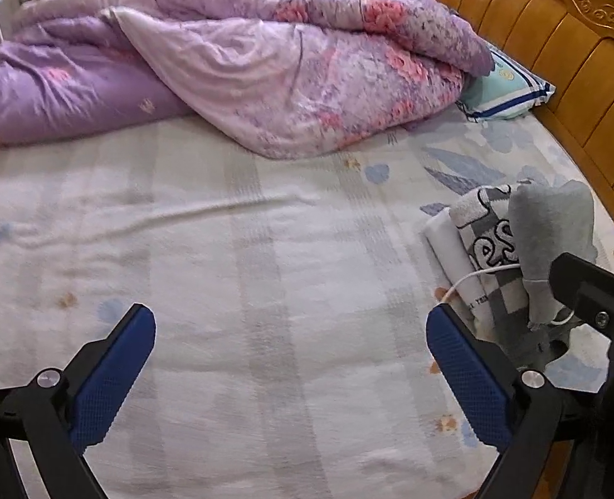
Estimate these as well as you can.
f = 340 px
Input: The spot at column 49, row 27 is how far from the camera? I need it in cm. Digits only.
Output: 72
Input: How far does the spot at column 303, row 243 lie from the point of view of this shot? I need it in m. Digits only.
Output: 0.60
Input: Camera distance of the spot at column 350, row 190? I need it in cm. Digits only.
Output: 68
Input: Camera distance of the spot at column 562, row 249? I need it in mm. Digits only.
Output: 418
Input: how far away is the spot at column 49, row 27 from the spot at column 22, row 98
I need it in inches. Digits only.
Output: 16
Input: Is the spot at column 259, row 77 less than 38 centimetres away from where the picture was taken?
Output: No
